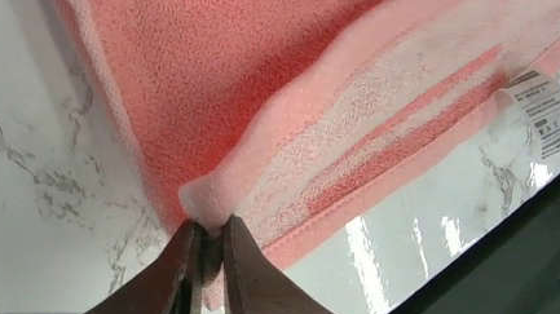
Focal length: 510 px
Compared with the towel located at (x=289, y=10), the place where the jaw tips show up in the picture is lower.
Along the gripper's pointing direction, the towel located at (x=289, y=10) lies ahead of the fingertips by 3.0 inches.
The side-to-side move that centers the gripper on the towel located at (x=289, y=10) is 1.1 inches to the right.
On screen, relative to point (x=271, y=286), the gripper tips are higher.
